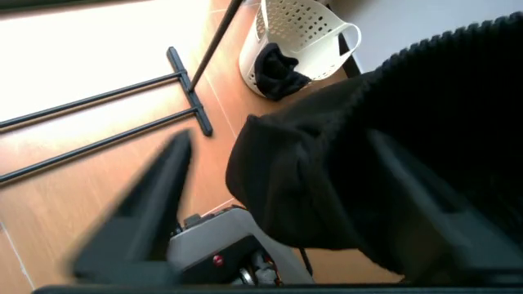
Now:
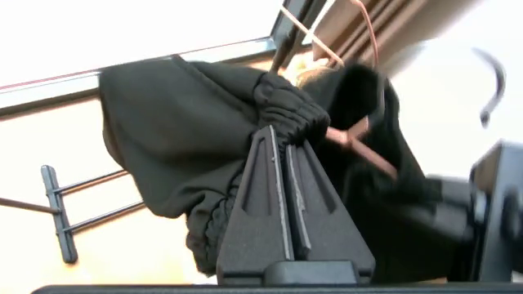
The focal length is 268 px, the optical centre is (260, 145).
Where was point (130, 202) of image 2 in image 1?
[65, 151]
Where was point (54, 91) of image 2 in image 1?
out of view
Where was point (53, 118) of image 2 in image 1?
out of view
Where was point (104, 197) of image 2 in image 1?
[27, 145]
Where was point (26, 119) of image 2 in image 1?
out of view
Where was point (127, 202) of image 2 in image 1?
[60, 150]
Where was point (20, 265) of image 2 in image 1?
out of view
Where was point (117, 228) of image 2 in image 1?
[50, 182]
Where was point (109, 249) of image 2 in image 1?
[43, 207]
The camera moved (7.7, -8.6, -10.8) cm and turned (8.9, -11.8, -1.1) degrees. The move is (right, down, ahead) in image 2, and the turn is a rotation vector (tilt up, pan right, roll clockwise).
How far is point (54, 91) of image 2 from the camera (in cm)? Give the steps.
In image 1: out of view, so can't triangulate
Depth ≈ 120.1 cm
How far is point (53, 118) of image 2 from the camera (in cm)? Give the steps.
In image 1: out of view, so can't triangulate
Depth ≈ 123.7 cm
